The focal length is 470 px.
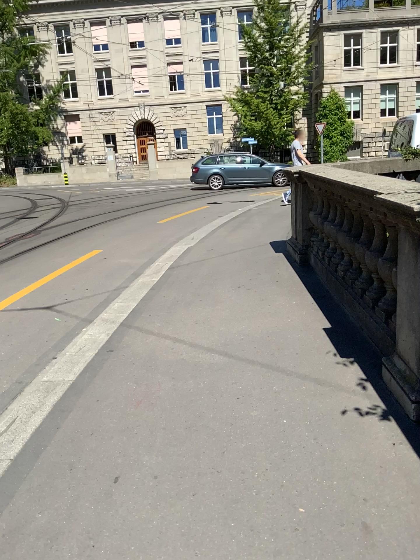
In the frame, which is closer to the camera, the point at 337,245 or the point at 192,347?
the point at 192,347

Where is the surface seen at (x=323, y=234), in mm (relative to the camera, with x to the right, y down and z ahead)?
(1096, -430, 4523)

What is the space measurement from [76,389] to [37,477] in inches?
30.3

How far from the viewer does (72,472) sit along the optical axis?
214 centimetres

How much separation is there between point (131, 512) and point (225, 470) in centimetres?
43

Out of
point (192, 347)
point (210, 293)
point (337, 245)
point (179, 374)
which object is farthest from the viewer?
point (210, 293)

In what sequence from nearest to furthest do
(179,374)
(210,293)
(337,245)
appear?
(179,374)
(337,245)
(210,293)

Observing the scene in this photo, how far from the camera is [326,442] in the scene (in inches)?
85.4

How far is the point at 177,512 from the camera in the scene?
1.85 m

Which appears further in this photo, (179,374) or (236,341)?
(236,341)

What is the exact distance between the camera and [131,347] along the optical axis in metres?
3.45

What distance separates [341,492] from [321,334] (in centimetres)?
163

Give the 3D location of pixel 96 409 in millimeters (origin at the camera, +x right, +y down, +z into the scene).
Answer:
(-650, 741, 2643)

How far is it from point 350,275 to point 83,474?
2.56 metres

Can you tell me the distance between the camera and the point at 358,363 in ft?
9.69

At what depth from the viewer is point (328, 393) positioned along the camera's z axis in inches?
101

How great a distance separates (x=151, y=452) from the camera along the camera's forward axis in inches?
87.4

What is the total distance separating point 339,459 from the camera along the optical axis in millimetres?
2049

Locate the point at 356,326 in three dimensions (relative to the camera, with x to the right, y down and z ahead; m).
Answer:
(1.05, 0.34, 3.35)

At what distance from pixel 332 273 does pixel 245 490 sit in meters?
2.68

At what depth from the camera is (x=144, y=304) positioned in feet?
14.2

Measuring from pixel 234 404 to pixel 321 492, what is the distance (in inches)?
30.6
